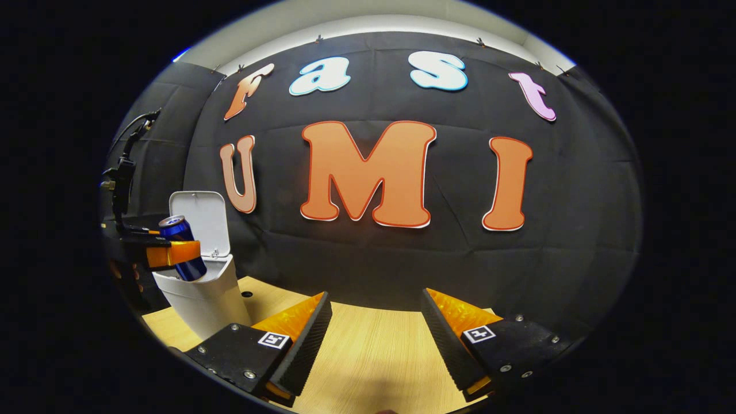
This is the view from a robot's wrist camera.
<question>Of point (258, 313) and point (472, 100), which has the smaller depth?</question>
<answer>point (472, 100)</answer>
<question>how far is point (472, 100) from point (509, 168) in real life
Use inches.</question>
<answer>9.5</answer>
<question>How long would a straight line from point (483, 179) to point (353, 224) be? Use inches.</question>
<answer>14.7</answer>
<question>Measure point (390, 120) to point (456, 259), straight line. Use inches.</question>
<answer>18.5</answer>
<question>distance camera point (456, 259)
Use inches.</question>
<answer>18.2</answer>
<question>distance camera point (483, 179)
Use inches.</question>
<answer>15.8</answer>
